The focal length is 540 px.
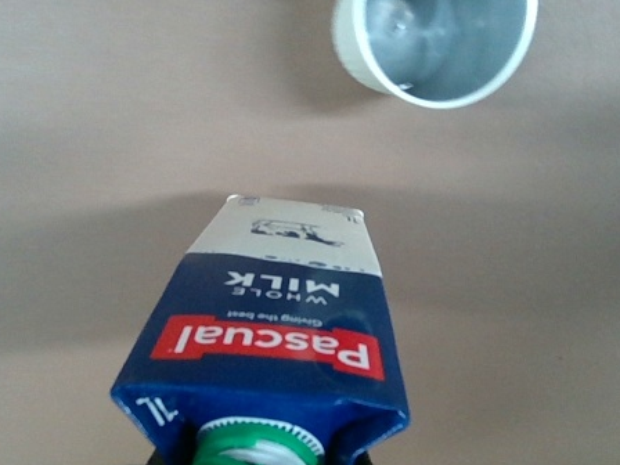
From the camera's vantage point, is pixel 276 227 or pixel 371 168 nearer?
pixel 276 227

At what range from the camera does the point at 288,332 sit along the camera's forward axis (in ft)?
0.43

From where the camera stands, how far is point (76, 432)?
39.7 centimetres

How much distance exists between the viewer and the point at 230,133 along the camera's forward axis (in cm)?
34.6

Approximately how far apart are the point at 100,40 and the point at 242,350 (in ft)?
0.88

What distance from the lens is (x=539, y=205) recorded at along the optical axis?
38.1 cm

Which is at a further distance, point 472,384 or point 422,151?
point 472,384

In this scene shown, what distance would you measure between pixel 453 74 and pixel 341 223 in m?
0.14

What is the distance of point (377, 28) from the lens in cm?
33.7

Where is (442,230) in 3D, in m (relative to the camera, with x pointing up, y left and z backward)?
(0.001, -0.092, -0.379)

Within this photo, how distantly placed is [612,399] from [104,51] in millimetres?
460

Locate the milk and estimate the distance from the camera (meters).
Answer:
(269, 339), 0.128 meters

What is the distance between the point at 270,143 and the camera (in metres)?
0.35

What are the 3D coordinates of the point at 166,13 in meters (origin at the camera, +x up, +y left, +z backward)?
(0.130, 0.085, -0.322)

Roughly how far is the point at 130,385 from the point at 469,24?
0.28 meters

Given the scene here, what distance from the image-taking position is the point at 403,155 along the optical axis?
1.184 feet

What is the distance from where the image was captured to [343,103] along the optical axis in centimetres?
34.8

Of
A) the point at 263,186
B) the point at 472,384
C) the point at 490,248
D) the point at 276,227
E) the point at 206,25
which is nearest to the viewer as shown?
the point at 276,227
